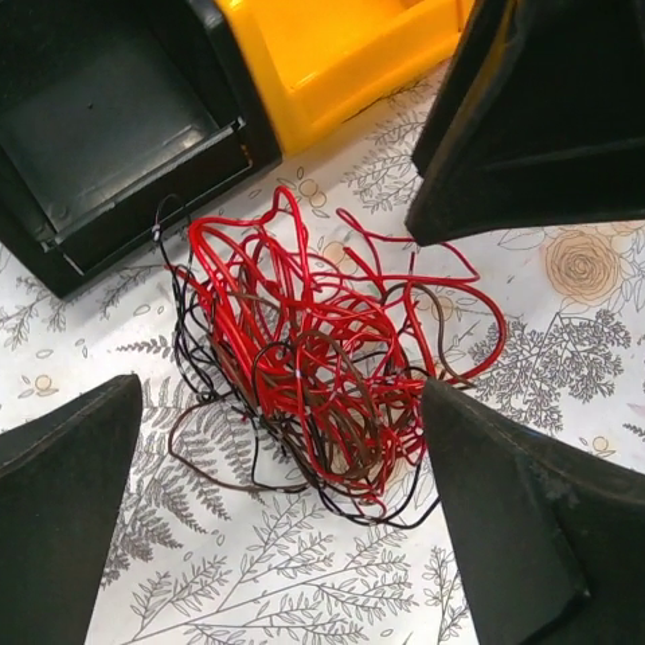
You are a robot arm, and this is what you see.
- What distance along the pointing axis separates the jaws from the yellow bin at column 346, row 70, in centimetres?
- About 15.5 cm
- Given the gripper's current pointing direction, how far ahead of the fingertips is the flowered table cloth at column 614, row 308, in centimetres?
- About 9.7 cm
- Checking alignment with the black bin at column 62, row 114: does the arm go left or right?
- Left
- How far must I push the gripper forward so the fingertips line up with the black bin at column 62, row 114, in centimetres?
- About 17.5 cm
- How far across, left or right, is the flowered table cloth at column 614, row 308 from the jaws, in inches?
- Right 6.6 in
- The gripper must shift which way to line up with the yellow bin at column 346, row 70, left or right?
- Right
